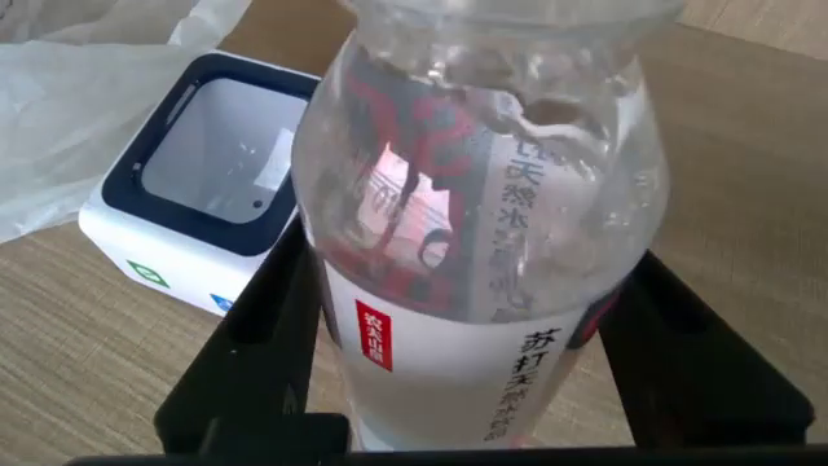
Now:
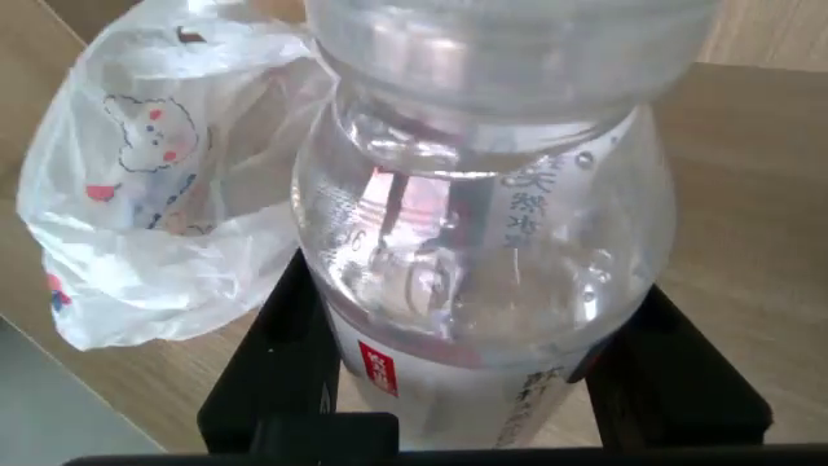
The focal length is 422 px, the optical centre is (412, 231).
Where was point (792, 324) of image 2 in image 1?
[754, 283]
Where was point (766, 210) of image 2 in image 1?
[731, 161]
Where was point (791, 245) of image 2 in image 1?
[754, 199]
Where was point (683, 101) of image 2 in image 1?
[651, 38]
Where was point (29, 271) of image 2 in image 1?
out of view
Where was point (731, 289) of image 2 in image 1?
[694, 241]
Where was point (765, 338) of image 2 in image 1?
[727, 297]
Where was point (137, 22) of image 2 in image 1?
out of view
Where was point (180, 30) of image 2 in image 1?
out of view
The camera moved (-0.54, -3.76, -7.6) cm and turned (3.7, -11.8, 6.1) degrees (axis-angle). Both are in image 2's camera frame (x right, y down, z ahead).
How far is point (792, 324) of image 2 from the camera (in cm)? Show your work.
Same point in image 1: (754, 283)
Lens distortion: small
Without the rotation = (754, 283) rotated by (-3.7, 11.8, -6.1) degrees = (941, 275)
Parallax in x = 941 - 792 = 149 px
Pixels from centre = 941 - 412 = 529 px
Depth = (focal length · move right - pixels from centre · move ahead) / parallax = (422 · (-0.54) - 529 · (-7.6)) / 149 = (-227.88 - (-4020.4)) / 149 = 3792.52 / 149 = 25.5 cm
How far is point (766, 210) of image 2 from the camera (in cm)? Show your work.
Same point in image 1: (731, 161)
Lens distortion: small
Without the rotation = (731, 161) rotated by (-3.7, 11.8, -6.1) degrees = (879, 132)
Parallax in x = 879 - 766 = 113 px
Pixels from centre = 879 - 412 = 467 px
Depth = (focal length · move right - pixels from centre · move ahead) / parallax = (422 · (-0.54) - 467 · (-7.6)) / 113 = (-227.88 - (-3549.2)) / 113 = 3321.32 / 113 = 29.4 cm
